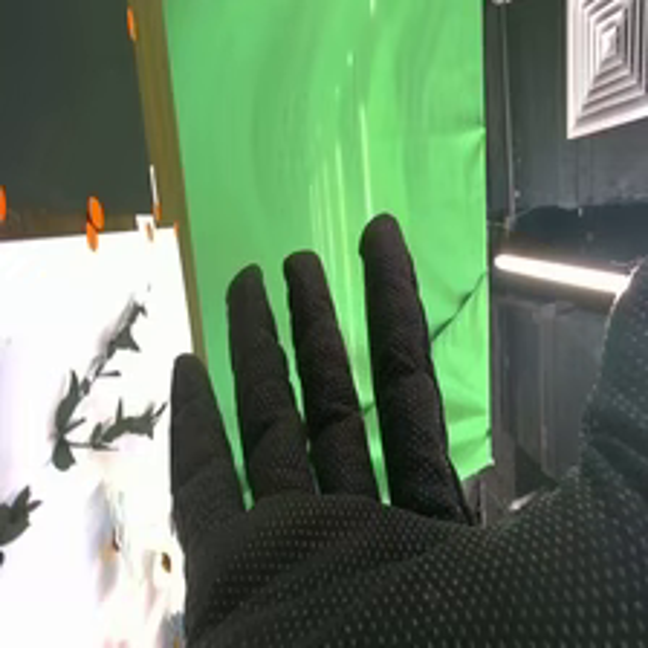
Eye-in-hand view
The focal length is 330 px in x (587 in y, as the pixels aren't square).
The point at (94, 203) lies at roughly 24 centimeters from the camera.
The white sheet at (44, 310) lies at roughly 19 centimeters from the camera.
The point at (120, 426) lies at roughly 25 centimeters from the camera.
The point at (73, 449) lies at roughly 20 centimeters from the camera.
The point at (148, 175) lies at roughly 33 centimeters from the camera.
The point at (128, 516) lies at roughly 25 centimeters from the camera.
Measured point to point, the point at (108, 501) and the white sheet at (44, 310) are 8 centimeters apart.
